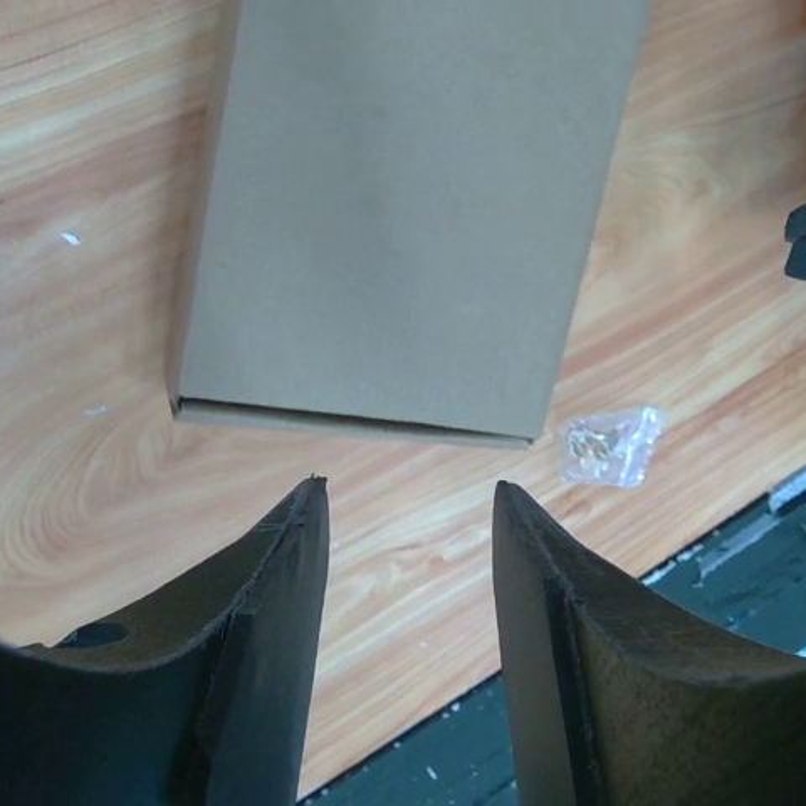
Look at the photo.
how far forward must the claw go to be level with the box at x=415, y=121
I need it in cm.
13
